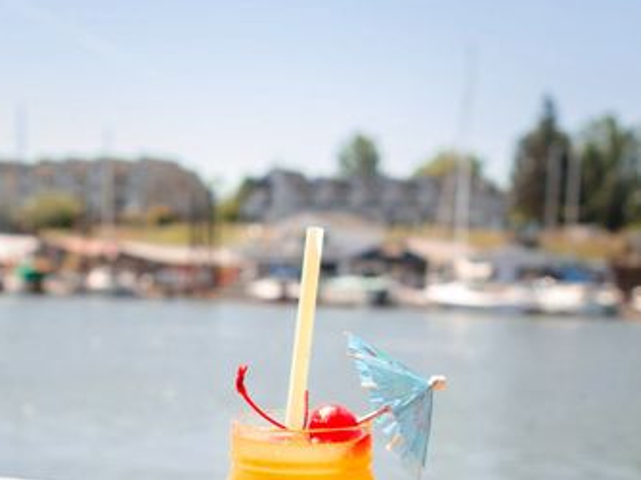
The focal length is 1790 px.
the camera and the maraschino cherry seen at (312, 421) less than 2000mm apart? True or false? True.
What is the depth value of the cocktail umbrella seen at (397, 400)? About 30.0in.
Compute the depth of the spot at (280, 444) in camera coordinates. 29.6in, roughly.
